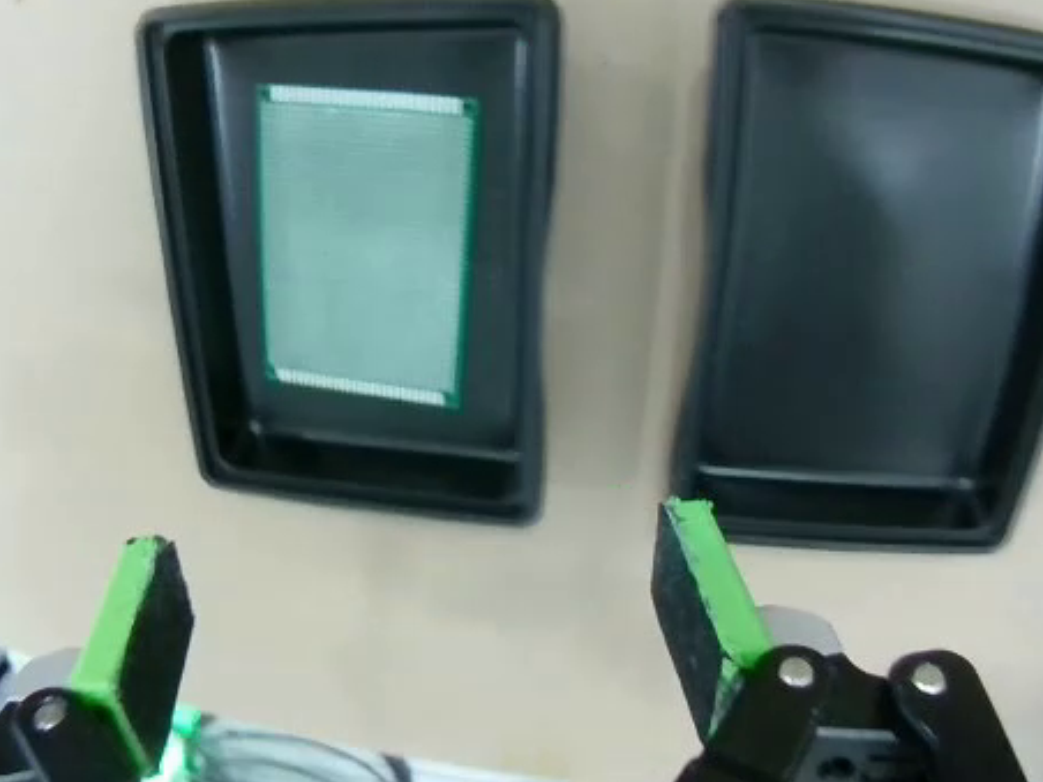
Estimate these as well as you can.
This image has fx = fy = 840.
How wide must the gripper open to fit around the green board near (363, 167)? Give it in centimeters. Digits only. 8.1
